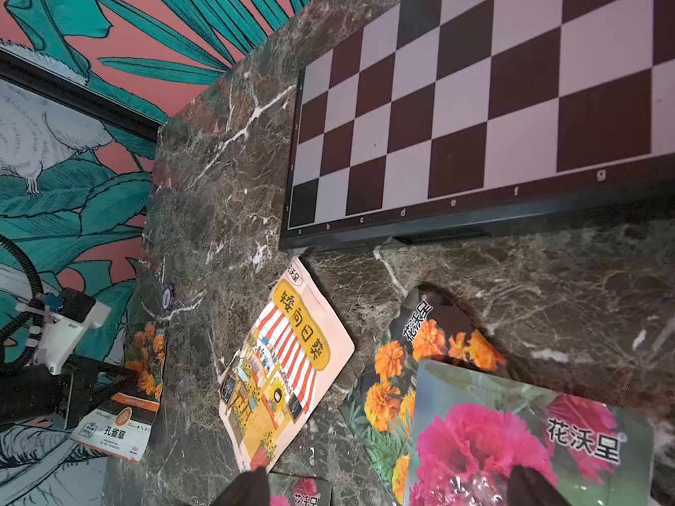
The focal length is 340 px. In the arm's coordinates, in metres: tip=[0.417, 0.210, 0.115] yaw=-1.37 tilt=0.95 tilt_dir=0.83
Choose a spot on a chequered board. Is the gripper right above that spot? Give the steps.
Chequered board: at (548, 100)
Spot straight below the gripper: (502, 448)
Gap right in the picture ≈ 0.042 m
Gap up in the picture ≈ 0.140 m
Picture right, in the arm's axes = (cos(yaw), sin(yaw)) = (cos(-1.37), sin(-1.37)) = (0.199, -0.980)
Picture up, in the arm's axes = (-sin(yaw), cos(yaw)) = (0.980, 0.199)
Move = gap right × picture right + gap up × picture up = 0.042 × (0.199, -0.980) + 0.140 × (0.980, 0.199) = (0.146, -0.013) m
Goal = tip + move = (0.417, 0.210) + (0.146, -0.013) = (0.563, 0.197) m
Length of the move = √(0.146² + (-0.013)²) = 0.147 m
Lined up (within 0.02 m)? 0.147 ≥ 0.02, so no
